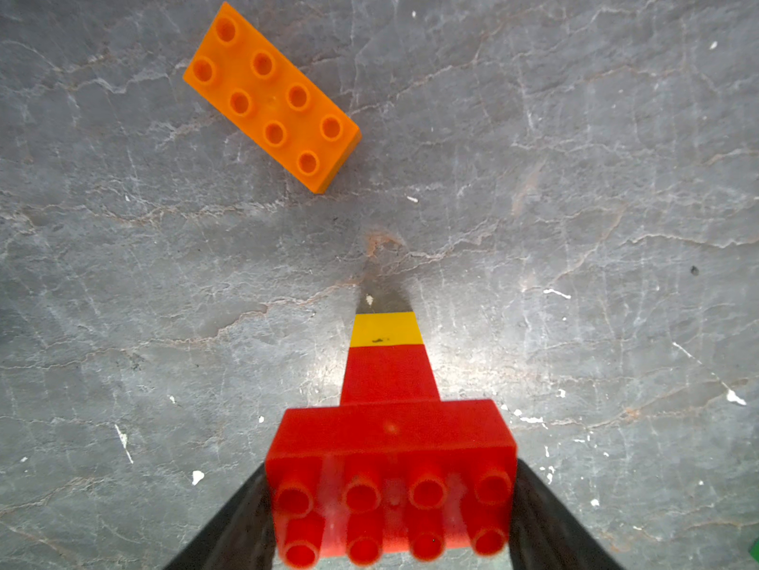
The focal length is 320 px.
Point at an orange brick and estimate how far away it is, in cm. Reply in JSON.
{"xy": [271, 99], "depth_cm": 12.6}
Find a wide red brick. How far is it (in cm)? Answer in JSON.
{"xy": [389, 433], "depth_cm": 8.8}
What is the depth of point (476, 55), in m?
0.141
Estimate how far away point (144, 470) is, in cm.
18.9
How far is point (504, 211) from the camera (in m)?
0.159
